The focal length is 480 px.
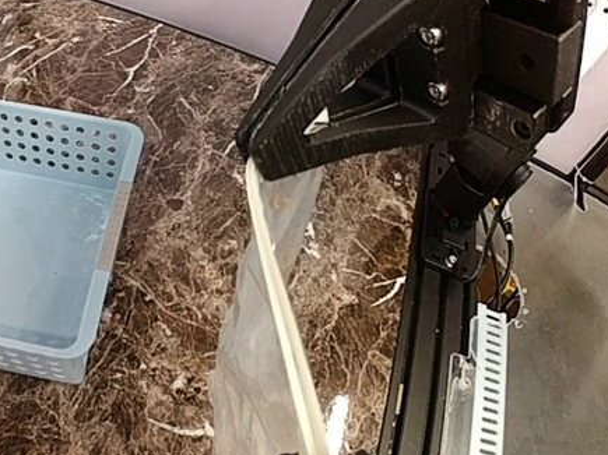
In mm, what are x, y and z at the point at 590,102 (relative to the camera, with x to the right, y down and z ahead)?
(431, -187, 616)

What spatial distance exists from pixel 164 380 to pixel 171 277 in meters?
0.094

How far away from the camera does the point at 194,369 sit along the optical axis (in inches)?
14.15

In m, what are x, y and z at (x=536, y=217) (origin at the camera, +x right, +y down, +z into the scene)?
(0.325, -0.014, 0.619)

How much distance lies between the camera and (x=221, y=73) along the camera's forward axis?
1.950ft

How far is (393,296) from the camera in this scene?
46.2 cm

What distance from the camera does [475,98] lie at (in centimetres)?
15.2

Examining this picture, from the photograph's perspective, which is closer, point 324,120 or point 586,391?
point 324,120

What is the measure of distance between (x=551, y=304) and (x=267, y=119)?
0.518 m

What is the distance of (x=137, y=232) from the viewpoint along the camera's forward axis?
0.416 metres

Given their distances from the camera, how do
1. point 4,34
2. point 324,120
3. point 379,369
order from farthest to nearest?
point 4,34 > point 379,369 > point 324,120

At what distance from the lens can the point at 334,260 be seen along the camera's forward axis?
46.7 cm

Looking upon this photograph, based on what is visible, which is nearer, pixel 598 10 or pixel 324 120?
pixel 324 120

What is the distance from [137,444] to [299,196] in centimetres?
25.3

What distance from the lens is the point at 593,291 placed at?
0.567 metres

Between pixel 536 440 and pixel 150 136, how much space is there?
507 mm

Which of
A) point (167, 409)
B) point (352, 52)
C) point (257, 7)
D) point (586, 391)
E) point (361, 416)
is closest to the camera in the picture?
point (352, 52)

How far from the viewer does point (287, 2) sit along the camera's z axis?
0.635m

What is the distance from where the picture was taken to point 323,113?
5.69 inches

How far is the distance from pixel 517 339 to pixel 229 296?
310 mm

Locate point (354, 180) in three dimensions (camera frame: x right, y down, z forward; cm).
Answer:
(5.8, -5.4, 54.6)

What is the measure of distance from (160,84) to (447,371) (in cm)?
45.5

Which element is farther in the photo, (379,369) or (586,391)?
(586,391)
